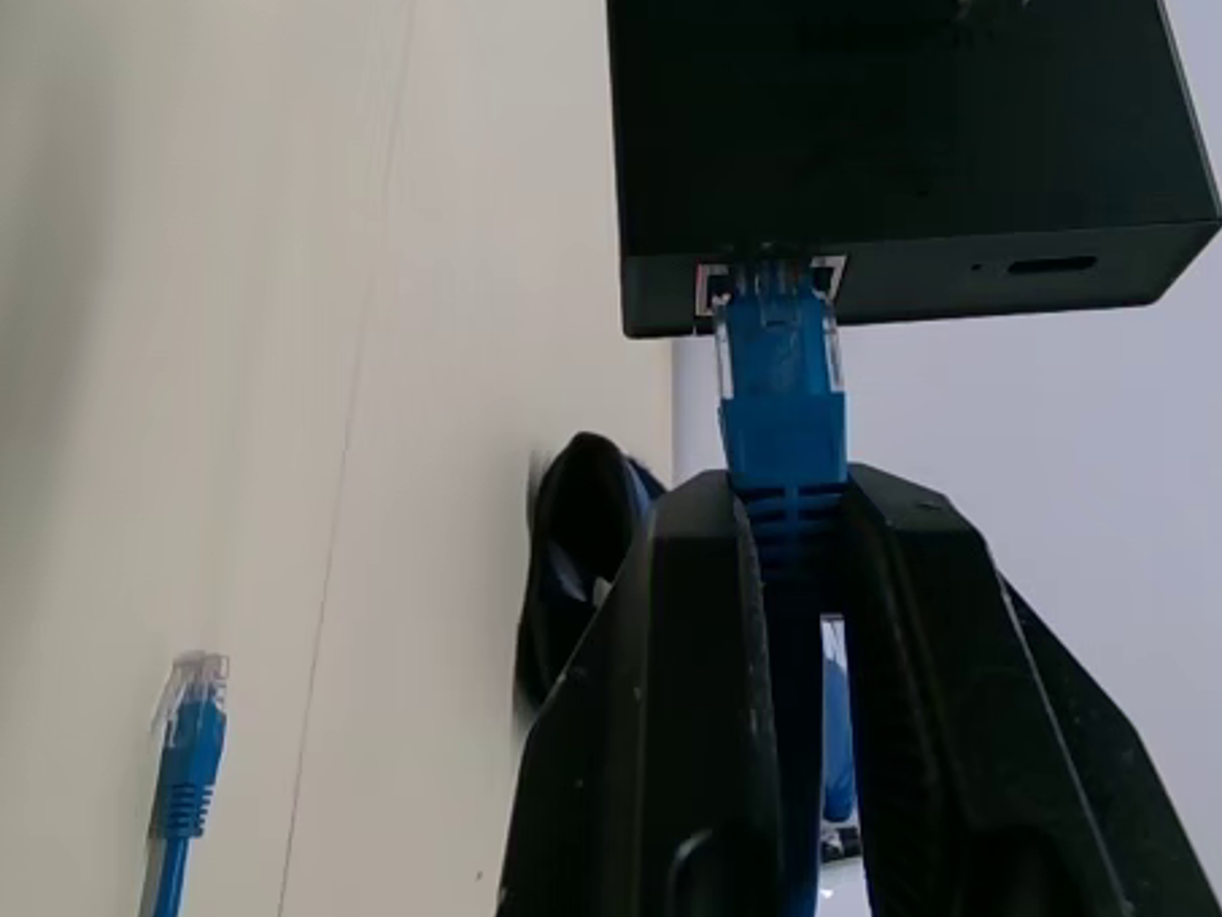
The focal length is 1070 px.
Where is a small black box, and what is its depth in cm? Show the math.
Location: (994, 163)
Edge pixels: (613, 110), (1181, 81)
Apparent size = √((1181 − 613)² + (110 − 81)²) = 569 px
Physical size ≈ 5.5 cm
Distance from the camera = focal length × physical size / apparent size = 1070 × 5.5 / 569 = 10.3 cm
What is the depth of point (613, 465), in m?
0.44
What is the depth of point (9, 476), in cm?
21.0
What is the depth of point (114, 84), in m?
0.25
